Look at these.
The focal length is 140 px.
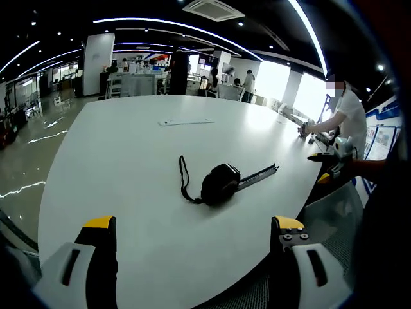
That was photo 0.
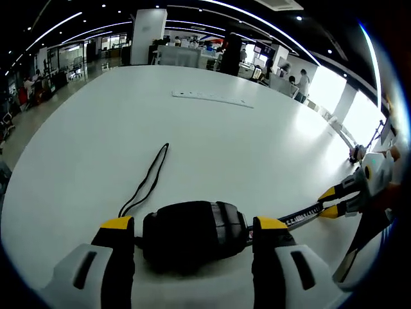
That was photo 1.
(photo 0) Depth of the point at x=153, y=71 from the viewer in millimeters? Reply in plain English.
The camera depth at the point at x=153, y=71 is 3966 mm.

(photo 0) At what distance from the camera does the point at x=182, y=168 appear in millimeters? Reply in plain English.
The point at x=182, y=168 has a depth from the camera of 361 mm.

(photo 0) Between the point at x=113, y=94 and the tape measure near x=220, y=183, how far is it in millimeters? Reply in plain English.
From the tape measure near x=220, y=183 to the point at x=113, y=94 it is 3155 mm.

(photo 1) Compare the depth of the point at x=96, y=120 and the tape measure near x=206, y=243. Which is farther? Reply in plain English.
Of the point at x=96, y=120 and the tape measure near x=206, y=243, the one farther from the camera is the point at x=96, y=120.

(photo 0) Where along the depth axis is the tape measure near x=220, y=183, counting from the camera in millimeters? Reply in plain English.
The camera sees the tape measure near x=220, y=183 at a depth of 257 mm.

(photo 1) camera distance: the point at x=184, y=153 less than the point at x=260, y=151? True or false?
True

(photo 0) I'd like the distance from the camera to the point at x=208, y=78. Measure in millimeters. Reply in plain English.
Seen from the camera, the point at x=208, y=78 lies at a depth of 3278 mm.

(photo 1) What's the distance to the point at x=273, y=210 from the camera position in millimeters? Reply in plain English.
The camera is separated from the point at x=273, y=210 by 176 mm.

